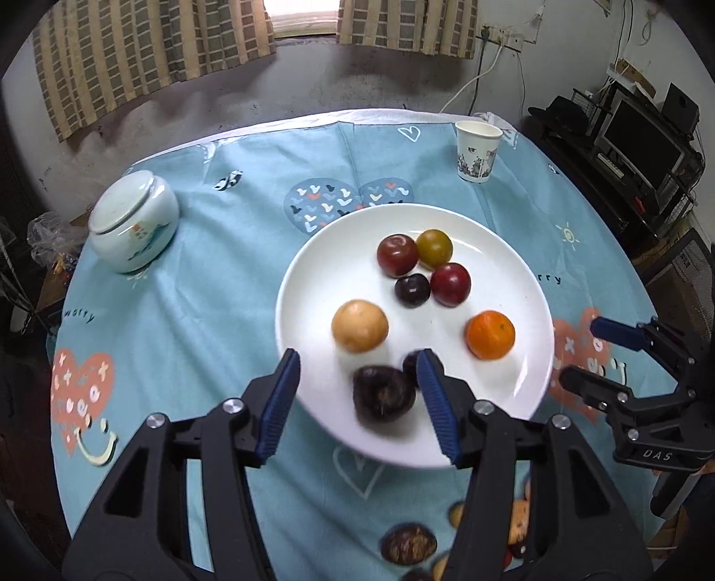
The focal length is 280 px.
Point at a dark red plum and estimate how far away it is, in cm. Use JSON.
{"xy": [397, 255], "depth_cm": 24.2}
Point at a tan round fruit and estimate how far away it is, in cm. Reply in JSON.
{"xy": [360, 325], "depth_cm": 20.8}
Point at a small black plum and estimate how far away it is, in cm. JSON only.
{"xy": [412, 291], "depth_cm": 23.8}
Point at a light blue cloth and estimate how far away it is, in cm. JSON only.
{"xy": [215, 277], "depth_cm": 26.6}
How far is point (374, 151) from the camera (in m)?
0.395
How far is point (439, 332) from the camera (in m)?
0.240
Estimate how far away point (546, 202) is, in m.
0.350
